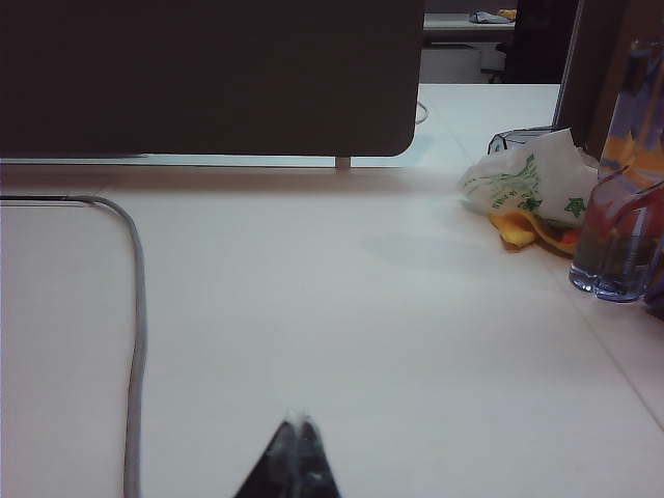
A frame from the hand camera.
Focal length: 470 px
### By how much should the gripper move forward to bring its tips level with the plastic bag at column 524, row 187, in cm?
35.0 centimetres.

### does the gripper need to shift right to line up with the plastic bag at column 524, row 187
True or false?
True.

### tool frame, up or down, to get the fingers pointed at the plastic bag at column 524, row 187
Down.

